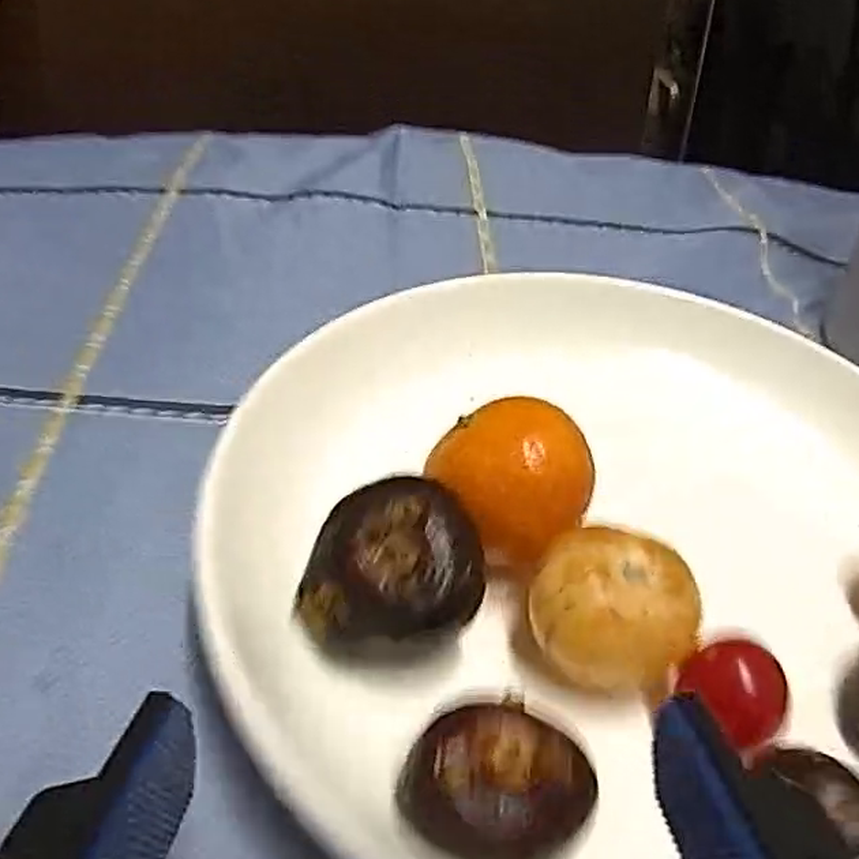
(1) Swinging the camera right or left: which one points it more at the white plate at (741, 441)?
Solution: right
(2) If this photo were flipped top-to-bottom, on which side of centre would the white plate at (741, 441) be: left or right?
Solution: right
